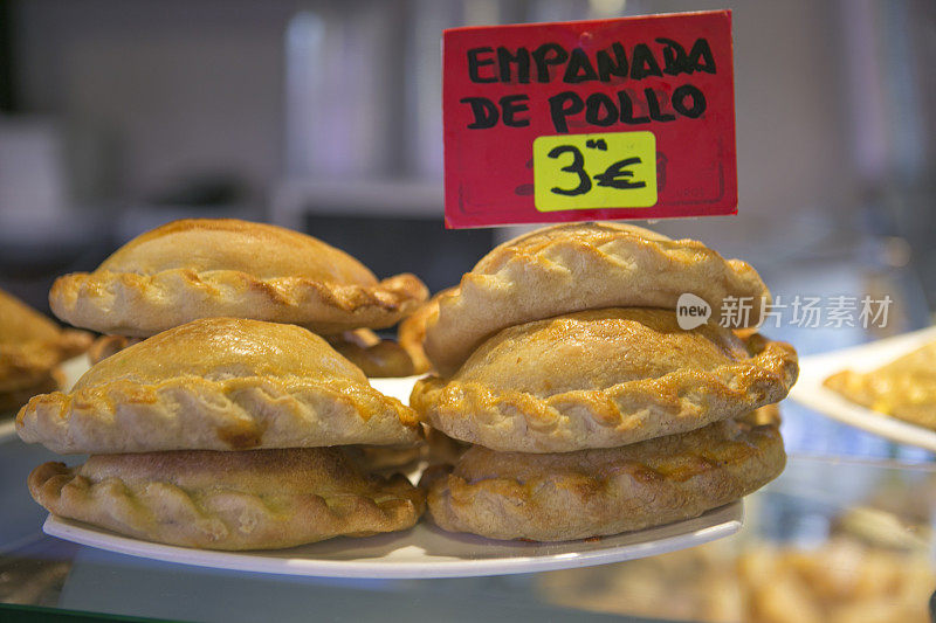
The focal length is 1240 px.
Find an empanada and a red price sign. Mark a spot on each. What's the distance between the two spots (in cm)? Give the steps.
Empanada: at (217, 395), depth: about 41.7 cm
Red price sign: at (590, 120), depth: about 48.0 cm
Difference across the image: about 16.6 cm
Depth difference = 48.0 - 41.7 = 6.3 cm
Straight-line distance = sqrt(difference across the image^2 + depth difference^2) = sqrt(16.6^2 + 6.3^2) = 17.8 cm
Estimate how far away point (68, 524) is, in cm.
44.2
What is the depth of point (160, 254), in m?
0.492
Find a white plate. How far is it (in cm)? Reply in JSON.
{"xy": [422, 553], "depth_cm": 44.0}
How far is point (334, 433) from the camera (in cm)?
42.4
